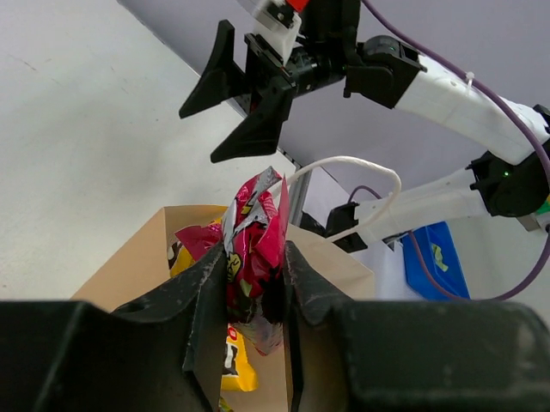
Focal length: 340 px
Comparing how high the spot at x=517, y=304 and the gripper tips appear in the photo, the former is lower.
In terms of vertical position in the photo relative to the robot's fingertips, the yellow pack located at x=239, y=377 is further down.
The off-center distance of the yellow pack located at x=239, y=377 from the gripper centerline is 1.7 centimetres to the left.
